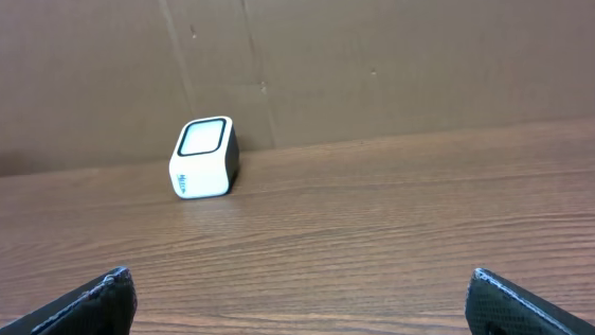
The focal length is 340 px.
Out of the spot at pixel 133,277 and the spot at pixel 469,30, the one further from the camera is the spot at pixel 469,30.
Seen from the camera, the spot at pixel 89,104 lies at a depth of 69.5 cm.
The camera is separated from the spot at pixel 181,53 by 61.1 cm.
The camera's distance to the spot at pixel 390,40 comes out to 54.9 cm.
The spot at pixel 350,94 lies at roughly 60.0 cm from the camera.
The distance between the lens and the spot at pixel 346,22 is 54.7 cm.
